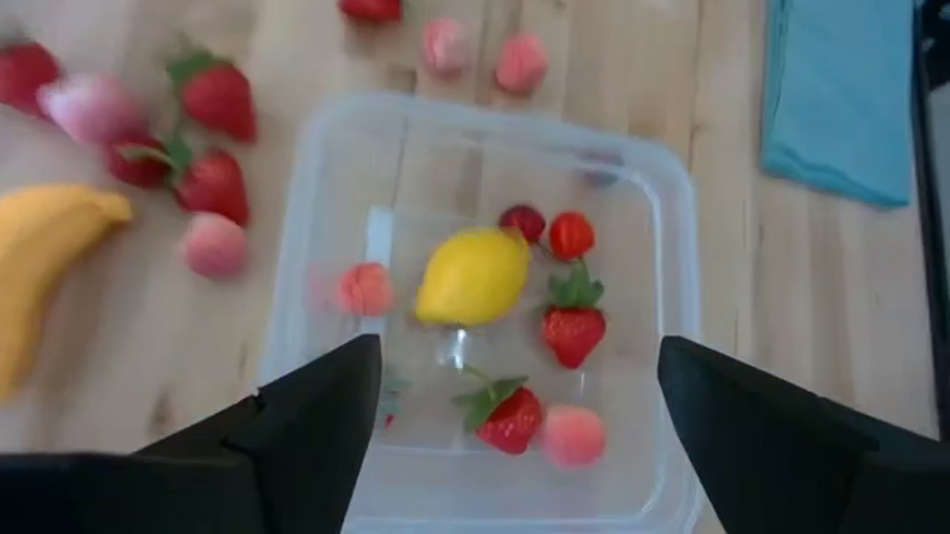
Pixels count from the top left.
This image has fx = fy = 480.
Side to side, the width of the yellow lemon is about 4.7 cm.
